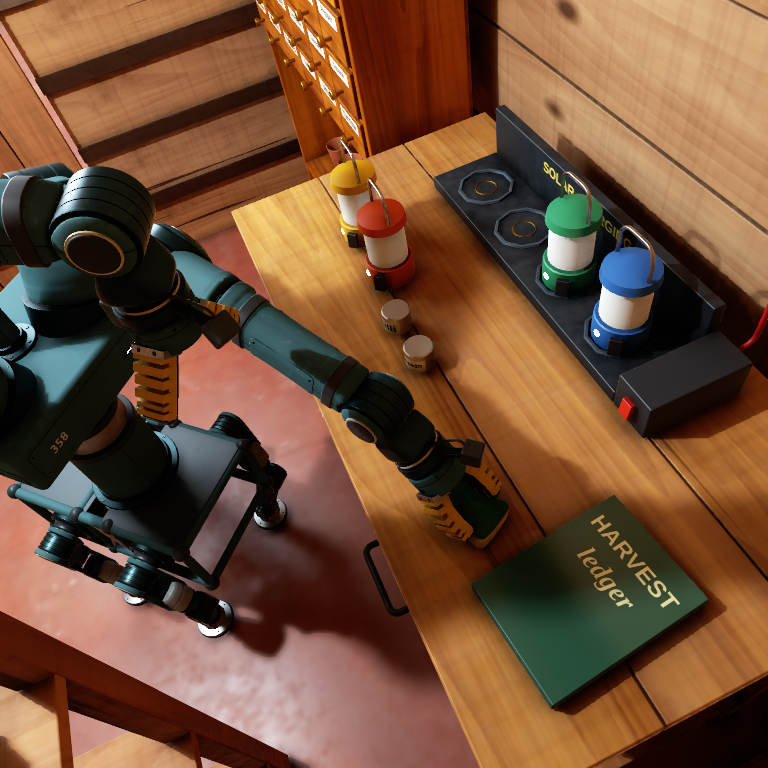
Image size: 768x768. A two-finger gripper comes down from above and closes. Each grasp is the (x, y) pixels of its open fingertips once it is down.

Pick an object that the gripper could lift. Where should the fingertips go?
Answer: [[399, 362], [441, 355]]

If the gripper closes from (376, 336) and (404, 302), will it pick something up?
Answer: Yes

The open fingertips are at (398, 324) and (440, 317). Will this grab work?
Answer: No

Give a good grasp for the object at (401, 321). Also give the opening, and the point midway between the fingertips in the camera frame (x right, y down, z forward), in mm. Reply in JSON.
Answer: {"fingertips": [[378, 326], [417, 318]], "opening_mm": 67, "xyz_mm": [23, -103, 1086]}

